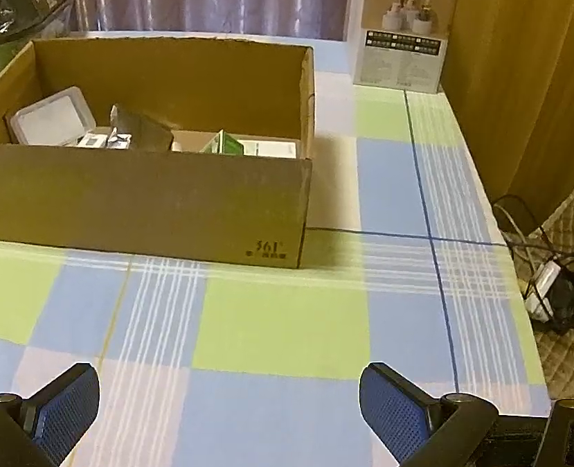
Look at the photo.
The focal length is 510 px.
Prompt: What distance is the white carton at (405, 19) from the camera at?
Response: 66.1 centimetres or so.

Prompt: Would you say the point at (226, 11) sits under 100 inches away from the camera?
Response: Yes.

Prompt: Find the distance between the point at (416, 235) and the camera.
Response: Maybe 53.1 centimetres.

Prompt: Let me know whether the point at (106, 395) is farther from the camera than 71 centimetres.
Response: No.

